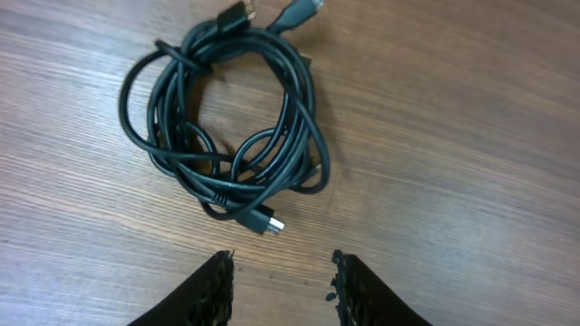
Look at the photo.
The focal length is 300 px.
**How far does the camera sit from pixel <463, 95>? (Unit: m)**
Maybe 0.263 m.

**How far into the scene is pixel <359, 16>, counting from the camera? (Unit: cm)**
I'd say 24.6 cm.

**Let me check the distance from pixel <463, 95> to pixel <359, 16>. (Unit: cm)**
Close to 11.8 cm.

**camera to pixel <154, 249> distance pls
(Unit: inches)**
About 9.3 in from the camera.

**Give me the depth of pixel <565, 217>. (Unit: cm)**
Estimated at 28.6 cm.

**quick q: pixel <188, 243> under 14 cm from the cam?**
no

